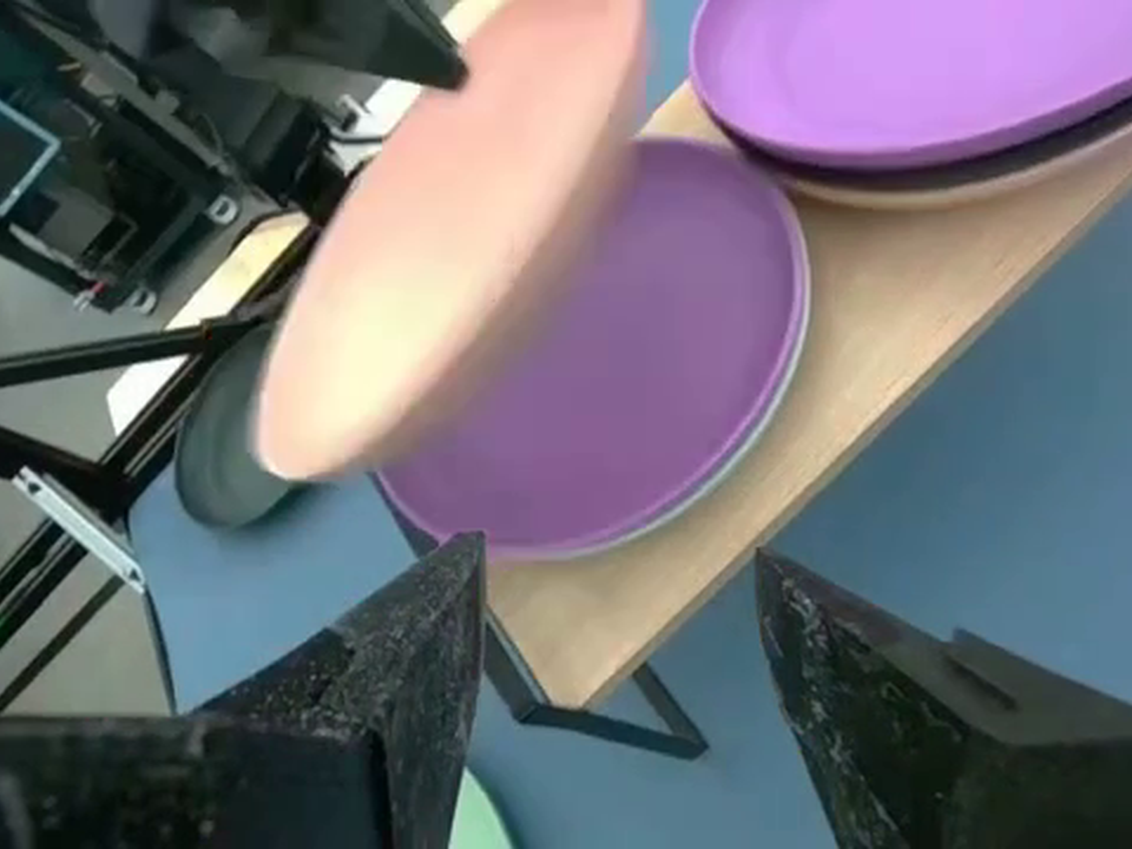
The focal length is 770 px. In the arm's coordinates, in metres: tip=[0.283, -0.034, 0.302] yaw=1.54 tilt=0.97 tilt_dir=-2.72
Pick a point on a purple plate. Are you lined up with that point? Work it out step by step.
Purple plate: pixel (859, 83)
Going straight down, the gripper lands at: (928, 737)
Error right in the picture ≈ 0.045 m, ignoring height (the point only appears left of the landing spot because of the viewpoint)
Error up in the picture ≈ 0.228 m
Picture right, in the arm's axes = (cos(yaw), sin(yaw)) = (cos(1.54), sin(1.54)) = (0.031, 1.000)
Picture up, in the arm's axes = (-sin(yaw), cos(yaw)) = (-1.000, 0.031)
Move = error right × picture right + error up × picture up = 0.045 × (0.031, 1.000) + 0.228 × (-1.000, 0.031) = (-0.227, 0.052) m
Goal = tip + move = (0.283, -0.034) + (-0.227, 0.052) = (0.056, 0.018) m
Distance to move = √((-0.227)² + 0.052²) = 0.233 m
Lined up (within 0.02 m)? 0.233 ≥ 0.02, so no
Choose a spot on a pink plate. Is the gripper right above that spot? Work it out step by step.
Pink plate: pixel (435, 274)
Going straight down, the gripper lands at: (928, 737)
Error right in the picture ≈ -0.102 m
Error up in the picture ≈ 0.143 m
Picture right, in the arm's axes = (cos(yaw), sin(yaw)) = (cos(1.54), sin(1.54)) = (0.031, 1.000)
Picture up, in the arm's axes = (-sin(yaw), cos(yaw)) = (-1.000, 0.031)
Move = error right × picture right + error up × picture up = -0.102 × (0.031, 1.000) + 0.143 × (-1.000, 0.031) = (-0.146, -0.098) m
Goal = tip + move = (0.283, -0.034) + (-0.146, -0.098) = (0.137, -0.132) m
Distance to move = √((-0.146)² + (-0.098)²) = 0.176 m
Lined up (within 0.02 m)? 0.176 ≥ 0.02, so no
